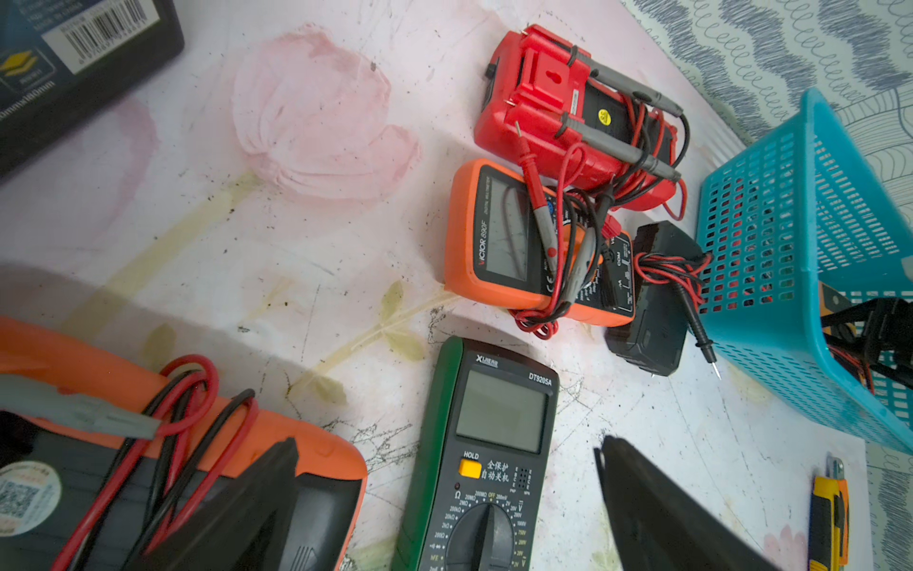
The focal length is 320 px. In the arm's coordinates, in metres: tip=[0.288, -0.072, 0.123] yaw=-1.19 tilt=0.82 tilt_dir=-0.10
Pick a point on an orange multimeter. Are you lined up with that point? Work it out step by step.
Orange multimeter: at (496, 270)
Spot straight below the gripper: (369, 409)
Gap right in the picture ≈ 0.059 m
Gap up in the picture ≈ 0.075 m
Picture right, in the arm's axes = (cos(yaw), sin(yaw)) = (cos(-1.19), sin(-1.19)) = (0.372, -0.928)
Picture up, in the arm's axes = (-sin(yaw), cos(yaw)) = (0.928, 0.372)
Move = gap right × picture right + gap up × picture up = 0.059 × (0.372, -0.928) + 0.075 × (0.928, 0.372) = (0.092, -0.027) m
Target = tip + move = (0.288, -0.072) + (0.092, -0.027) = (0.380, -0.099) m
Distance to move = √(0.092² + (-0.027)²) = 0.096 m
Lined up (within 0.02 m)? 0.096 ≥ 0.02, so no
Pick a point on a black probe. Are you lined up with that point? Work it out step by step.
Black probe: at (705, 343)
Spot straight below the gripper: (369, 409)
Gap right in the picture ≈ 0.257 m
Gap up in the picture ≈ 0.038 m
Picture right, in the arm's axes = (cos(yaw), sin(yaw)) = (cos(-1.19), sin(-1.19)) = (0.372, -0.928)
Picture up, in the arm's axes = (-sin(yaw), cos(yaw)) = (0.928, 0.372)
Move = gap right × picture right + gap up × picture up = 0.257 × (0.372, -0.928) + 0.038 × (0.928, 0.372) = (0.131, -0.224) m
Target = tip + move = (0.288, -0.072) + (0.131, -0.224) = (0.419, -0.296) m
Distance to move = √(0.131² + (-0.224)²) = 0.259 m
Lined up (within 0.02 m)? 0.259 ≥ 0.02, so no
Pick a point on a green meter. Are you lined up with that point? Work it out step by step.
Green meter: at (492, 399)
Spot straight below the gripper: (369, 409)
Gap right in the picture ≈ 0.069 m
Gap up in the picture ≈ 0.005 m
Picture right, in the arm's axes = (cos(yaw), sin(yaw)) = (cos(-1.19), sin(-1.19)) = (0.372, -0.928)
Picture up, in the arm's axes = (-sin(yaw), cos(yaw)) = (0.928, 0.372)
Move = gap right × picture right + gap up × picture up = 0.069 × (0.372, -0.928) + 0.005 × (0.928, 0.372) = (0.030, -0.062) m
Target = tip + move = (0.288, -0.072) + (0.030, -0.062) = (0.318, -0.134) m
Distance to move = √(0.030² + (-0.062)²) = 0.069 m
Lined up (within 0.02 m)? 0.069 ≥ 0.02, so no
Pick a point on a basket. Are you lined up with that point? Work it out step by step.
Basket: at (800, 221)
Spot straight below the gripper: (369, 409)
Gap right in the picture ≈ 0.313 m
Gap up in the picture ≈ 0.128 m
Picture right, in the arm's axes = (cos(yaw), sin(yaw)) = (cos(-1.19), sin(-1.19)) = (0.372, -0.928)
Picture up, in the arm's axes = (-sin(yaw), cos(yaw)) = (0.928, 0.372)
Move = gap right × picture right + gap up × picture up = 0.313 × (0.372, -0.928) + 0.128 × (0.928, 0.372) = (0.235, -0.243) m
Target = tip + move = (0.288, -0.072) + (0.235, -0.243) = (0.523, -0.315) m
Distance to move = √(0.235² + (-0.243)²) = 0.338 m
Lined up (within 0.02 m)? 0.338 ≥ 0.02, so no
